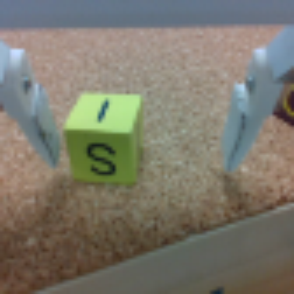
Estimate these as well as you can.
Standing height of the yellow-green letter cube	0.036 meters
